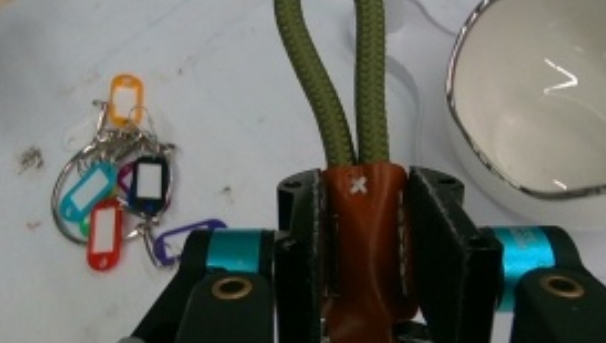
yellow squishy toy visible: nope
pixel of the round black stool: not visible
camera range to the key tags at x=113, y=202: 0.315 m
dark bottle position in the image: dark bottle not found
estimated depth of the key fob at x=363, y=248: 0.098 m
